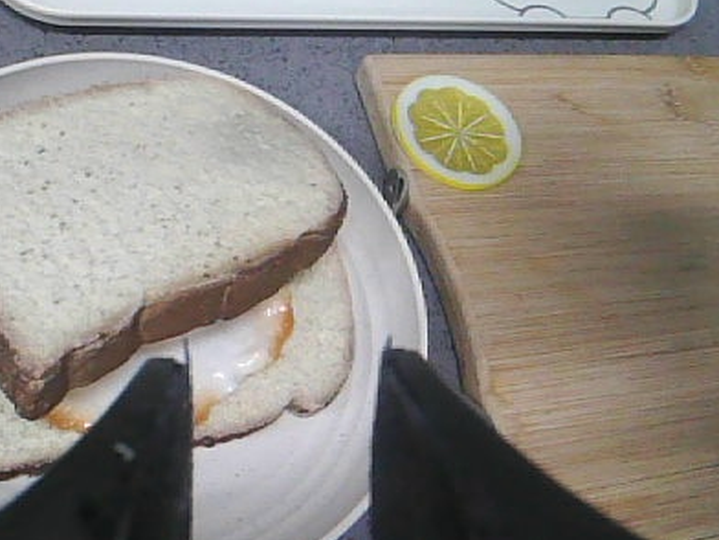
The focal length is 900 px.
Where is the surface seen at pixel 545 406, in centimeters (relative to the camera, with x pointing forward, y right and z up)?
(33.9, 6.6, -4.9)

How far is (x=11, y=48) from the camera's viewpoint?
1.156ft

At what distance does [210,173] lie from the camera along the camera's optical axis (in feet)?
1.001

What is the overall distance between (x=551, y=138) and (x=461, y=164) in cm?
5.5

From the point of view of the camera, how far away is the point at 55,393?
24.0 cm

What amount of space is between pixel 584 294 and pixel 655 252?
0.047 meters

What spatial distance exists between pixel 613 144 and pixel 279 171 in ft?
0.589

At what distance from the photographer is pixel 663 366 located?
367mm

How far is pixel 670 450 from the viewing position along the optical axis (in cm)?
34.8

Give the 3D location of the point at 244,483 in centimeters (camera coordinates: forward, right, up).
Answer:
(29.9, -3.8, -6.9)

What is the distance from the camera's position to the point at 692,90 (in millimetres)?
462

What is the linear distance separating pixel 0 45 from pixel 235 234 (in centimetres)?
14.7

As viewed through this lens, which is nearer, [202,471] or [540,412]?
[202,471]

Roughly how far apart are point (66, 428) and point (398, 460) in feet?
0.632

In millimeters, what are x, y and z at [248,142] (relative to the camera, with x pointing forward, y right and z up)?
(324, -40, 46)

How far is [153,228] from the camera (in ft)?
0.910

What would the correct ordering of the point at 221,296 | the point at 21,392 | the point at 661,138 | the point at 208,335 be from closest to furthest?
the point at 21,392
the point at 221,296
the point at 208,335
the point at 661,138

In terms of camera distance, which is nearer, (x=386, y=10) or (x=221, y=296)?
(x=221, y=296)

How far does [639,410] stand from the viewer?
0.353 metres

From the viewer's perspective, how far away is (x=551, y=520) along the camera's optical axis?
78 mm

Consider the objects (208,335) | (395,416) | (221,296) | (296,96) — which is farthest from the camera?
(296,96)

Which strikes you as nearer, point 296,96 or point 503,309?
point 503,309

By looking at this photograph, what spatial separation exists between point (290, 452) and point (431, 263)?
9.8 centimetres
